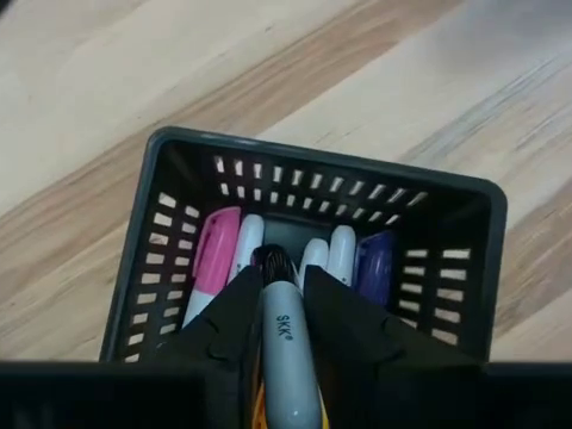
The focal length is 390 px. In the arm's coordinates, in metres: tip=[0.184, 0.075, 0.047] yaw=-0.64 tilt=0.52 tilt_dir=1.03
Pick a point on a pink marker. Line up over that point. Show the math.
Pink marker: at (212, 257)
Where the gripper would land: (281, 285)
Offset right in the picture: about -0.028 m
Offset up in the picture: about 0.011 m
Picture right, in the arm's axes = (cos(yaw), sin(yaw)) = (cos(-0.64), sin(-0.64)) = (0.802, -0.597)
Picture up, in the arm's axes = (-sin(yaw), cos(yaw)) = (0.597, 0.802)
Move = offset right * picture right + offset up * picture up = -0.028 * (0.802, -0.597) + 0.011 * (0.597, 0.802) = (-0.016, 0.026) m
Goal = tip + move = (0.184, 0.075) + (-0.016, 0.026) = (0.168, 0.101) m
Distance to move = sqrt((-0.016)^2 + 0.026^2) = 0.031 m
Lined up already (within 0.02 m)? 0.031 >= 0.02, so no
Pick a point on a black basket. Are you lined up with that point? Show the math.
Black basket: at (446, 209)
Where the gripper would land: (281, 285)
Offset right in the picture: about 0.057 m
Offset up in the picture: about 0.025 m
Picture right, in the arm's axes = (cos(yaw), sin(yaw)) = (cos(-0.64), sin(-0.64)) = (0.802, -0.597)
Picture up, in the arm's axes = (-sin(yaw), cos(yaw)) = (0.597, 0.802)
Move = offset right * picture right + offset up * picture up = 0.057 * (0.802, -0.597) + 0.025 * (0.597, 0.802) = (0.061, -0.014) m
Goal = tip + move = (0.184, 0.075) + (0.061, -0.014) = (0.245, 0.061) m
Distance to move = sqrt(0.061^2 + (-0.014)^2) = 0.063 m
Lined up (within 0.02 m)? 0.063 >= 0.02, so no
